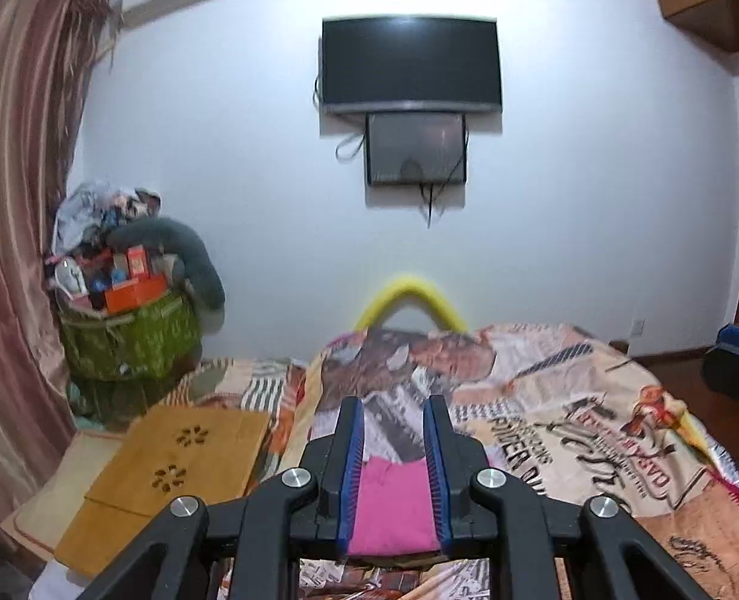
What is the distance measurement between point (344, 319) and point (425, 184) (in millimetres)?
686

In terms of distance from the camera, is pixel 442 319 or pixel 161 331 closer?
pixel 161 331

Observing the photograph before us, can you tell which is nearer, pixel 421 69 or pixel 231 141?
pixel 421 69

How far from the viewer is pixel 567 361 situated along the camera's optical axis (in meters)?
0.74

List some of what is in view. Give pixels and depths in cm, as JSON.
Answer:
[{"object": "yellow foam arch", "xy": [413, 289], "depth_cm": 160.0}, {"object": "green basket", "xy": [128, 336], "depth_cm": 123.2}, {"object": "TV", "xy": [409, 65], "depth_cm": 126.6}, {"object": "pink pants", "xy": [390, 505], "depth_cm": 46.3}]

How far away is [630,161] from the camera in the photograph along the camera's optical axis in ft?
4.53

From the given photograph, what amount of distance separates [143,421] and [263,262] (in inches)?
38.52

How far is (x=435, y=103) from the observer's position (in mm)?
1308

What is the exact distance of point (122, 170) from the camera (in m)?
1.48

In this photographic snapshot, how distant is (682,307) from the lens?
159.5cm

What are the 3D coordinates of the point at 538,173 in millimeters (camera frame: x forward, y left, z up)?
(1438, -729, 563)

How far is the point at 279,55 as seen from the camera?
1332 millimetres

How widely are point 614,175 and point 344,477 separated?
1874 millimetres

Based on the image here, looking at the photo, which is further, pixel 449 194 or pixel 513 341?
pixel 449 194

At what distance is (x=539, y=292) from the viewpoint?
1.60m

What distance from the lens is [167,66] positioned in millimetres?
1335

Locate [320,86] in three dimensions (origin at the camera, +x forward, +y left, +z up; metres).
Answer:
(1.319, 0.209, 0.864)

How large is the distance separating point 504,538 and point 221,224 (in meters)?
1.70
